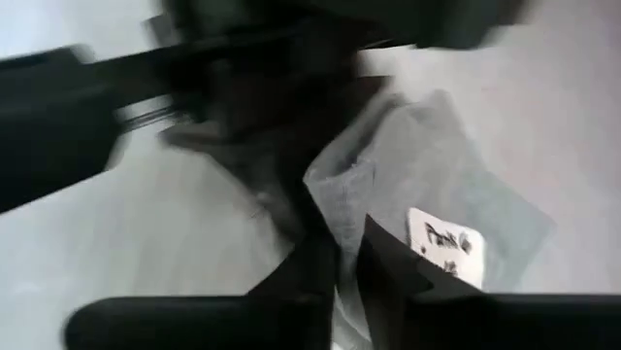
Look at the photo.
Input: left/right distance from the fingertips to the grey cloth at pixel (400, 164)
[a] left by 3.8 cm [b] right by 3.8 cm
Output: b
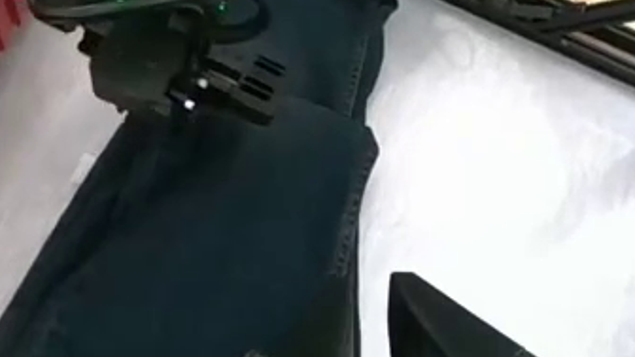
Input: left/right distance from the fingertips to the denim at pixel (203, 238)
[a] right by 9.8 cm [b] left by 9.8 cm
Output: b
